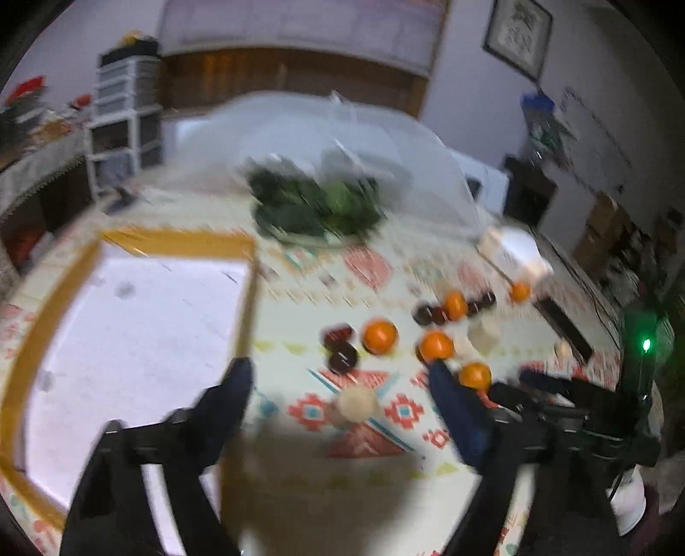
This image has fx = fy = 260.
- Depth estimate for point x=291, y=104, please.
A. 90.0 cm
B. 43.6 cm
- B
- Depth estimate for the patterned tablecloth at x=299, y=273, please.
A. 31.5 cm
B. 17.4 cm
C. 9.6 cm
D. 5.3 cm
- A
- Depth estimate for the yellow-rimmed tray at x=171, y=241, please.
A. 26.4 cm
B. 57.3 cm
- A
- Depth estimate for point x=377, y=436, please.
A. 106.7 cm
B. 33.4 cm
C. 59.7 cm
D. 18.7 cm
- D
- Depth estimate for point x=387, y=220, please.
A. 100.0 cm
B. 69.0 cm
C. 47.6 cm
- C
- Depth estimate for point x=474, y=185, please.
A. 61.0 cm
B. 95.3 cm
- A
